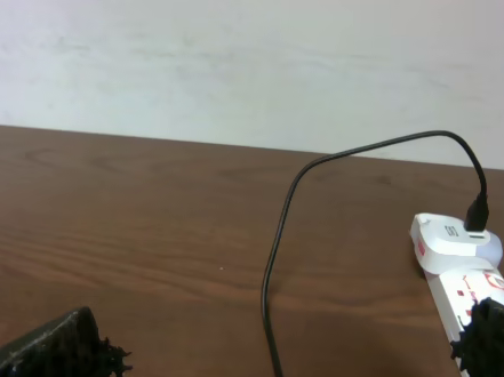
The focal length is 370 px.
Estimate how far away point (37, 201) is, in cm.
45.1
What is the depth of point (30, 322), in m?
0.295
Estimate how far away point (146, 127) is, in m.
0.630
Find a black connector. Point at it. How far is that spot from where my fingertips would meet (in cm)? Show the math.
Where the fingertips would meet: at (276, 340), depth ≈ 9.5 cm
Black connector: at (478, 213), depth ≈ 32.8 cm
Ahead = object depth - fingertip depth = 32.8 - 9.5 = 23.3 cm
Right of the fingertips ≈ 17.9 cm
Down from the fingertips ≈ -2.7 cm
Straight-line distance = sqrt(ahead^2 + right^2 + down^2) = sqrt(23.3^2 + 17.9^2 + (-2.7)^2) = 29.5 cm
